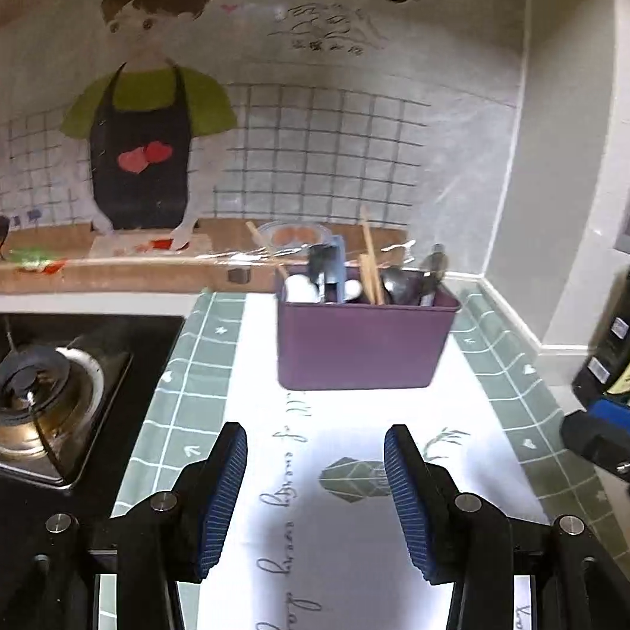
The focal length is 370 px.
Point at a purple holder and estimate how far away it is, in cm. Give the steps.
Position in the image: (330, 345)
Opposite edges: (277, 335), (446, 339)
Apparent size = √((446 − 277)² + (339 − 335)²) = 169 px
Physical size ≈ 17.7 cm
Depth = focal length × physical size ÷ apparent size = 370 × 17.7 ÷ 169 = 38.8 cm
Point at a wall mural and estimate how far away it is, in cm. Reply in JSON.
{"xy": [82, 96], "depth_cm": 36.0}
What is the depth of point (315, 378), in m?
0.383
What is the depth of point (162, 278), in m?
0.527
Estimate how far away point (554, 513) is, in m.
0.262
